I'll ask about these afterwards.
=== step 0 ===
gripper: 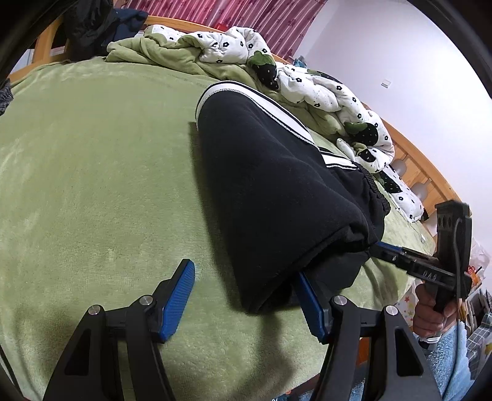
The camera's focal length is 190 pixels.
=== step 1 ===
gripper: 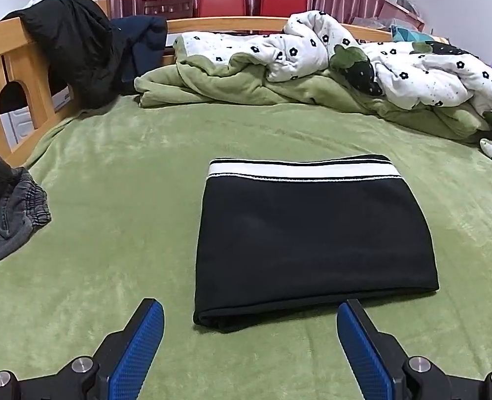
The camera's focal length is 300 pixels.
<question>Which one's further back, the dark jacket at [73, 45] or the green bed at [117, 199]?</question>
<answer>dark jacket</answer>
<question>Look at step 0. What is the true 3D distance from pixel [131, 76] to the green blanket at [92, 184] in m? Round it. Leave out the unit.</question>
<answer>0.46</answer>
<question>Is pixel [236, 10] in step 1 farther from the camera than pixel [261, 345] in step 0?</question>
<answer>yes</answer>
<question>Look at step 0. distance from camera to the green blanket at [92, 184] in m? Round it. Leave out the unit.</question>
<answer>0.12</answer>
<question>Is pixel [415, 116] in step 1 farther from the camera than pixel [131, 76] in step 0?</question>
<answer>yes</answer>
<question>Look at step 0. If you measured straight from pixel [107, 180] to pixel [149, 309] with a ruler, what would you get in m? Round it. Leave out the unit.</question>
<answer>0.13</answer>
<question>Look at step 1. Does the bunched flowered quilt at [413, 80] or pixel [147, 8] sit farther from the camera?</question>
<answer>pixel [147, 8]</answer>
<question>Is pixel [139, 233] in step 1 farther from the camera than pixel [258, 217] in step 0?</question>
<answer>yes</answer>
